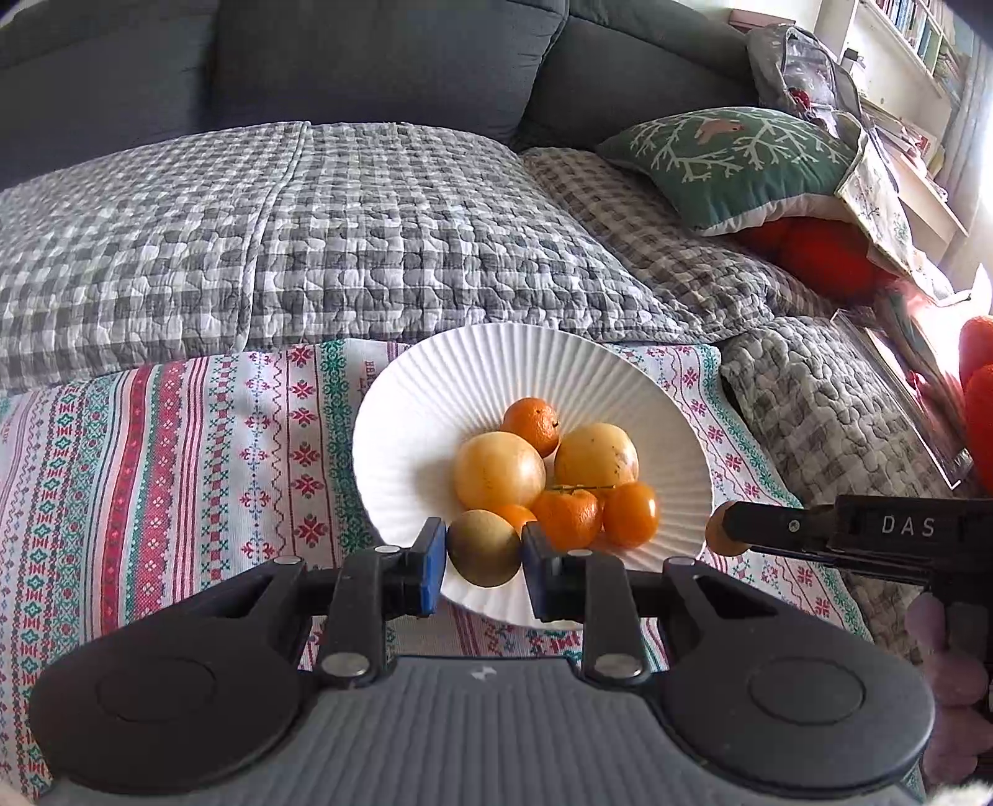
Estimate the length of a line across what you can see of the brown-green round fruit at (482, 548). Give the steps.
True size ~ 2.3 cm
Opposite edges: (459, 572), (508, 523)
Apparent size = sqrt((508 - 459)**2 + (572 - 523)**2) = 69 px
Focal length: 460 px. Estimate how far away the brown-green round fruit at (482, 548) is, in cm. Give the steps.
Distance = focal length * true size / apparent size = 460 * 2.3 / 69 = 15.3 cm
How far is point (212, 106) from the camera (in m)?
0.54
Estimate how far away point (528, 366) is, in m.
0.32
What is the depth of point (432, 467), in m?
0.26
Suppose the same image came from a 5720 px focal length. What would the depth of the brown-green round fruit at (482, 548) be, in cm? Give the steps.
Distance = focal length * true size / apparent size = 5720 * 2.3 / 69 = 190.7 cm
